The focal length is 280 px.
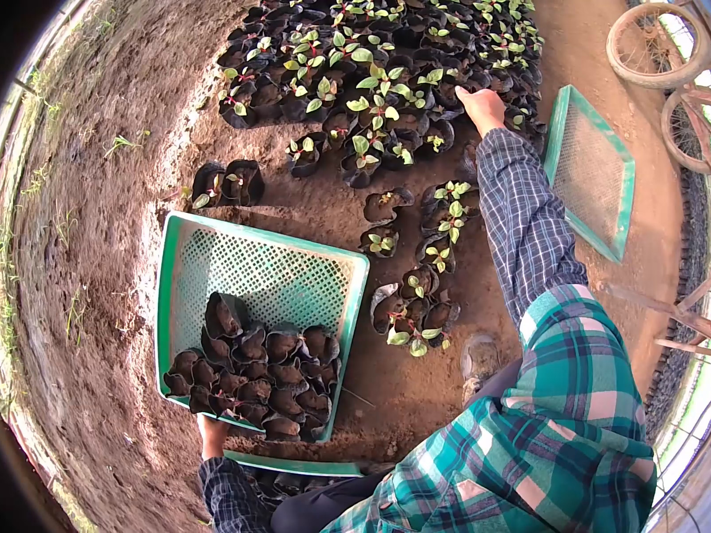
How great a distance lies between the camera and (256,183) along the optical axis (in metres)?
0.477

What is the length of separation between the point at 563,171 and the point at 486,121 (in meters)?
0.408

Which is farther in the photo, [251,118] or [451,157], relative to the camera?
[451,157]

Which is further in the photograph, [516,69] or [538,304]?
[516,69]

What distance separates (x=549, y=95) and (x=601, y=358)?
3.073 ft

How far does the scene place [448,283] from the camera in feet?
1.862

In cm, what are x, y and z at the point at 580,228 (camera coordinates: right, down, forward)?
(60.5, -11.2, 55.5)

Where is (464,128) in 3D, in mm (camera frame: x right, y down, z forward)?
(243, -324, 542)

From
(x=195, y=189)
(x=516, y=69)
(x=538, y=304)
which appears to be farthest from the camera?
(x=516, y=69)

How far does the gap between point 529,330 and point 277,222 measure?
0.475 m

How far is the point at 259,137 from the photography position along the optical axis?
503 millimetres

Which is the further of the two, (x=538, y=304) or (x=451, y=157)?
(x=451, y=157)

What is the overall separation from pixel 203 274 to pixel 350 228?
1.077 feet

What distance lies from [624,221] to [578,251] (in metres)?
0.266

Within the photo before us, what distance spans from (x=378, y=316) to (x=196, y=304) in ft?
1.300

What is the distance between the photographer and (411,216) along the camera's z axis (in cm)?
54.6

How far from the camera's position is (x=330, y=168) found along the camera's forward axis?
20.84 inches

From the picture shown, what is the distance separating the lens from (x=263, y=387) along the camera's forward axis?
0.502 metres

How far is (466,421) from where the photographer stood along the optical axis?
0.678 ft

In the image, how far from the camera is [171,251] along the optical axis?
481 mm

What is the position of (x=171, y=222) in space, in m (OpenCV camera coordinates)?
(-0.380, -0.090, 0.464)

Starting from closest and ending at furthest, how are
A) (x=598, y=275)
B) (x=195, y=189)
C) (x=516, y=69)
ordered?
(x=195, y=189) → (x=516, y=69) → (x=598, y=275)

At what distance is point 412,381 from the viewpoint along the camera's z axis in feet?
1.906
